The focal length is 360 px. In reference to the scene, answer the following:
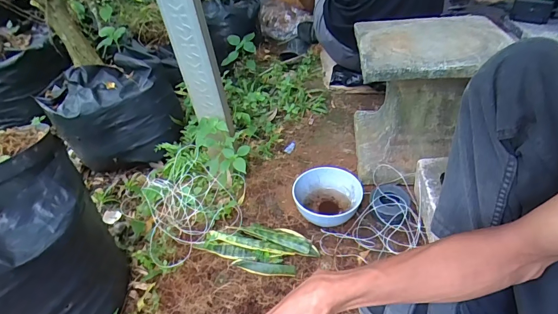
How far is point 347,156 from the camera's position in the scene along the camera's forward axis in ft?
3.141

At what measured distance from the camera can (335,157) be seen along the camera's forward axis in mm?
952

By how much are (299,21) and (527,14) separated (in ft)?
3.862

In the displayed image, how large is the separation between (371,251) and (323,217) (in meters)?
0.119

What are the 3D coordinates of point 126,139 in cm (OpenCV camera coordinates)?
(-40.5, -4.6, 96.2)

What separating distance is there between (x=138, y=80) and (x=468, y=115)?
84.9cm

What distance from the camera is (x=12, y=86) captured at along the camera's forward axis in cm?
118.3

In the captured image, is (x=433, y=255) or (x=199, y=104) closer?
(x=433, y=255)

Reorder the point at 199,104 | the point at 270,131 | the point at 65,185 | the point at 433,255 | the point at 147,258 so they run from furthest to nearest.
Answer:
the point at 270,131
the point at 199,104
the point at 147,258
the point at 65,185
the point at 433,255

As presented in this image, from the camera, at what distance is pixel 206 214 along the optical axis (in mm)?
820

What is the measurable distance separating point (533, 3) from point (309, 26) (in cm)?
103.9

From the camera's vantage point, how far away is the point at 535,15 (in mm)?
812

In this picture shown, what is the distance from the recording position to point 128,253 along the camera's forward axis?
2.598 ft

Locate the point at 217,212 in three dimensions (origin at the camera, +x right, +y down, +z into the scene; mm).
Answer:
(-141, 130, 831)

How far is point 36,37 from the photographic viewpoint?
1.306 m

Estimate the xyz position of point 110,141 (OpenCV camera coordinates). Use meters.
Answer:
(-0.443, -0.040, 0.954)

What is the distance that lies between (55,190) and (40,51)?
83.8 centimetres

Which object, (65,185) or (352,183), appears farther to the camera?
(352,183)

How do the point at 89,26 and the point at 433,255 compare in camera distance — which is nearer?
the point at 433,255

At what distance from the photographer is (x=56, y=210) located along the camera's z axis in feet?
1.778

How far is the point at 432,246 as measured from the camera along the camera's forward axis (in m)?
0.379

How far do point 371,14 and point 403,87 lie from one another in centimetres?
35.9

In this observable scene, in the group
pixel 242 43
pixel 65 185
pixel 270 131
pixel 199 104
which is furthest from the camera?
pixel 242 43
